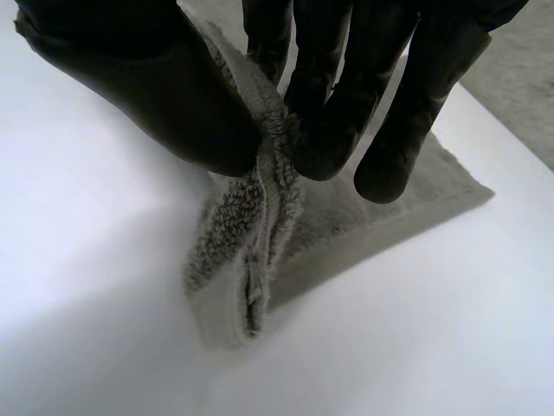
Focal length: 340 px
Q1. Quick one: depth of the spot at (430, 299)?
A1. 258 millimeters

Q2. Quick one: depth of the spot at (353, 288)?
A2. 234 millimeters

Q3. Quick one: depth of the spot at (447, 161)?
A3. 388 millimeters

Q4. Quick one: depth of the spot at (82, 170)?
A4. 204 millimeters

Q5. Quick one: depth of the spot at (323, 351)?
A5. 200 millimeters

Q6. Quick one: depth of the spot at (486, 219)?
A6. 354 millimeters

Q7. What's the as-the-crow-flies distance from the spot at (58, 271) to the spot at (82, 170)?
A7. 65 millimeters

